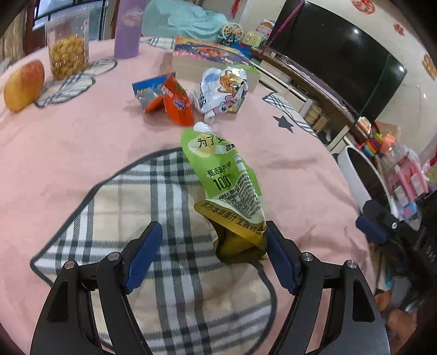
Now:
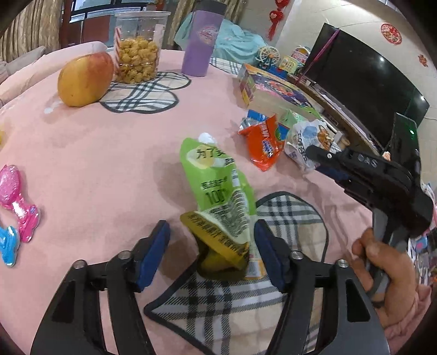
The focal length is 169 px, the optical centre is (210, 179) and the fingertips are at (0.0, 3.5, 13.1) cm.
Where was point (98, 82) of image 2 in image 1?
[30, 86]
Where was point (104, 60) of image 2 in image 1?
[34, 67]
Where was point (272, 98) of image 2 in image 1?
[193, 61]
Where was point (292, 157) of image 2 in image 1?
[193, 105]
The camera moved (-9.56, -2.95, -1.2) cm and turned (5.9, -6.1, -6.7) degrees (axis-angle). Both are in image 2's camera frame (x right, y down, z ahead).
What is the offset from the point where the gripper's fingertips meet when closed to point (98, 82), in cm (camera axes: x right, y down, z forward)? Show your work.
In image 1: (30, 86)
Lens distortion: too large to triangulate
Depth by eye ≈ 16.4 cm
Right of the camera ≈ -15.3 cm
Down from the camera ≈ -13.4 cm
From the fingertips = (right, down, depth) - fingertips = (-15.3, -13.4, 16.4) - (0.0, 3.5, 13.1) = (-15.3, -16.9, 3.3) cm
Would the fingertips close on that exact spot? no
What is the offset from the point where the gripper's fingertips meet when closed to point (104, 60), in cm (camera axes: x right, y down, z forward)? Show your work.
In image 1: (34, 67)
Lens distortion: too large to triangulate
Depth by eye ≈ 15.5 cm
Right of the camera ≈ -14.7 cm
Down from the camera ≈ -16.5 cm
From the fingertips = (right, down, depth) - fingertips = (-14.7, -16.5, 15.5) - (0.0, 3.5, 13.1) = (-14.7, -20.0, 2.4) cm
Would the fingertips close on that exact spot? no
